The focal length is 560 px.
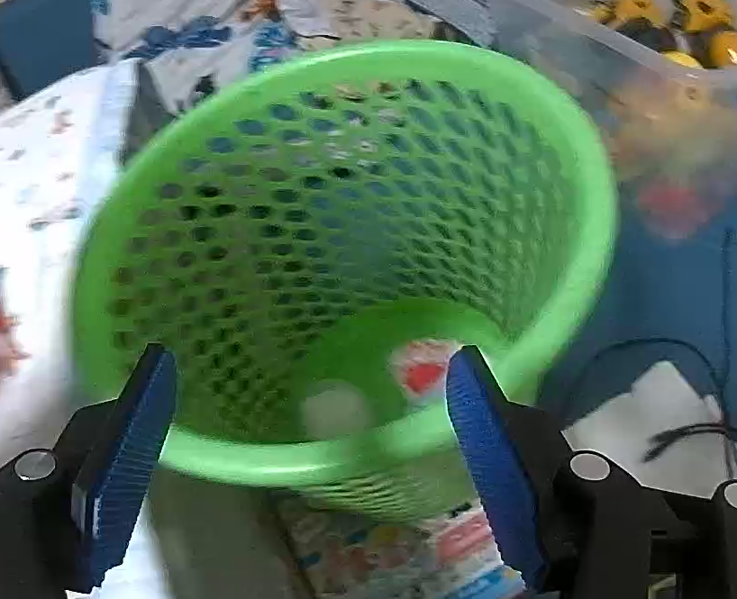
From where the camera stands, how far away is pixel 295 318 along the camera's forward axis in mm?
449

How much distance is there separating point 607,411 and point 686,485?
0.11m

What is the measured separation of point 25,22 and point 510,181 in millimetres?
1249

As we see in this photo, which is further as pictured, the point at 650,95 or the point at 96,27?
the point at 96,27

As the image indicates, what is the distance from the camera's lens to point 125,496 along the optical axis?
87 mm

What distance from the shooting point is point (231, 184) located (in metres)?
0.36

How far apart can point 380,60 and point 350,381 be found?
25.3cm

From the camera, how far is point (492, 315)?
0.44 meters

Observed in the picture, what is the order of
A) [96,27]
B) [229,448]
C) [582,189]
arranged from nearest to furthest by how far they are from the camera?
[229,448] → [582,189] → [96,27]

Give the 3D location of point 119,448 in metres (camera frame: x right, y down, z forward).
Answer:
(-0.041, 0.027, 0.086)

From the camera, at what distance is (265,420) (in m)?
0.41

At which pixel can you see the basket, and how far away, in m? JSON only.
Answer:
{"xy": [352, 193], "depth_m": 0.400}

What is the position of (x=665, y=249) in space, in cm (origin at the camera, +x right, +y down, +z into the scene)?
(35.6, -4.7, 59.5)

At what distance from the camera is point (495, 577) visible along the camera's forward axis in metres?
0.38

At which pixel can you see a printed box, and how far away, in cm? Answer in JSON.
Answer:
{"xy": [397, 571], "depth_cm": 39.2}

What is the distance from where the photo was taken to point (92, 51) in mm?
1092

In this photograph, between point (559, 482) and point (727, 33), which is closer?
point (559, 482)

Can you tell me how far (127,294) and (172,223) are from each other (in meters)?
0.07

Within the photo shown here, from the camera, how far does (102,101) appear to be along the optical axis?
0.47 m
